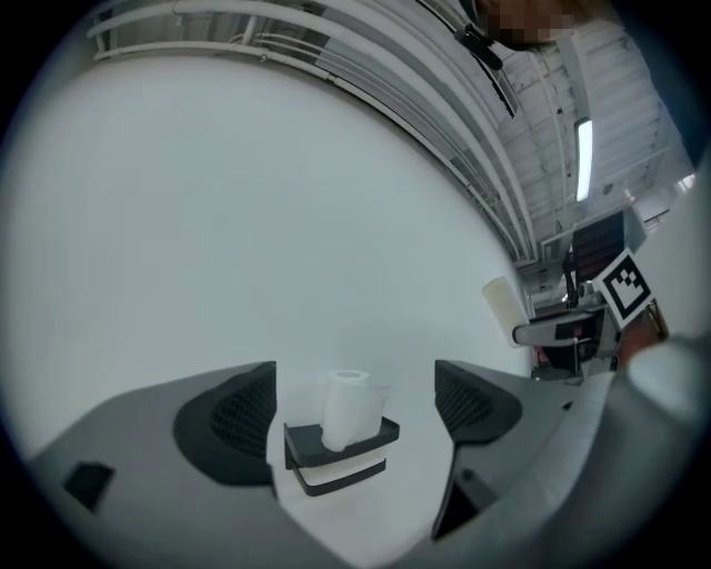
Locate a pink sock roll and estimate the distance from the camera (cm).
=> not in view
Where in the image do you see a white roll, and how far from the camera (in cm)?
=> (348, 402), 17.9 centimetres
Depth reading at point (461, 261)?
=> 72.7 centimetres
